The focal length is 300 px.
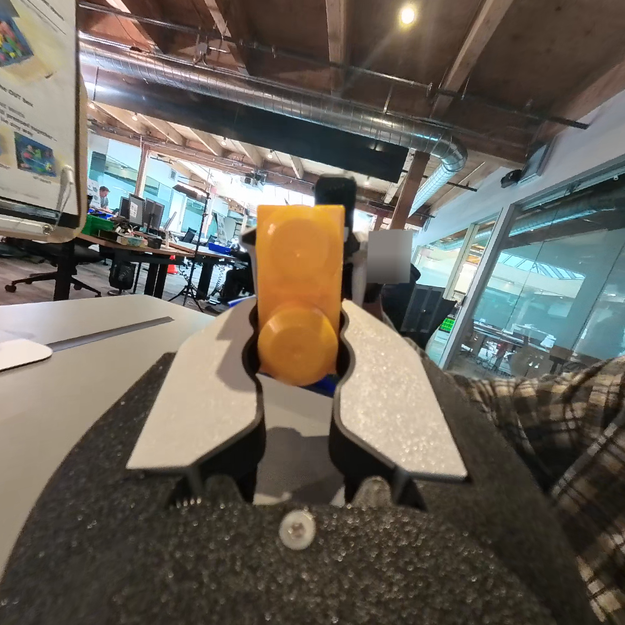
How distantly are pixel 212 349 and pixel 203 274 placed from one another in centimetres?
456.1

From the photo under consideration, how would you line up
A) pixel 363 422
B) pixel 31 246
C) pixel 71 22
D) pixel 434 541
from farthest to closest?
pixel 31 246
pixel 71 22
pixel 363 422
pixel 434 541

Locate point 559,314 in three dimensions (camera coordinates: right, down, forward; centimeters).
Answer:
(205.4, 2.9, 257.8)

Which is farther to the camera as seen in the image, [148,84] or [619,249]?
[148,84]

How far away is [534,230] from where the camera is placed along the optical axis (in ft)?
11.065

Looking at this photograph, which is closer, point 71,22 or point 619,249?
point 71,22

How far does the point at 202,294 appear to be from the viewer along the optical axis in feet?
13.281

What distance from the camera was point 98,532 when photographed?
0.160 ft

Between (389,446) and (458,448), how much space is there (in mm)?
16

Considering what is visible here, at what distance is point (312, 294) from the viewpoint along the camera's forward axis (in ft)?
0.320

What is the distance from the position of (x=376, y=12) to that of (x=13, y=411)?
409.3 centimetres

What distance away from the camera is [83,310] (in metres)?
0.561

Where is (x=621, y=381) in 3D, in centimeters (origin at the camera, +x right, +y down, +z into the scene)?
(35.2, 8.0, 35.2)

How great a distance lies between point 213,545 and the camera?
1.78 inches

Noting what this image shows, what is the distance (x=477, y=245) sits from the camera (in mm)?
4867

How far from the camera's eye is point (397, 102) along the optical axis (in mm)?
3863

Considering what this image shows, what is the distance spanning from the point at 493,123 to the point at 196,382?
4.806 metres
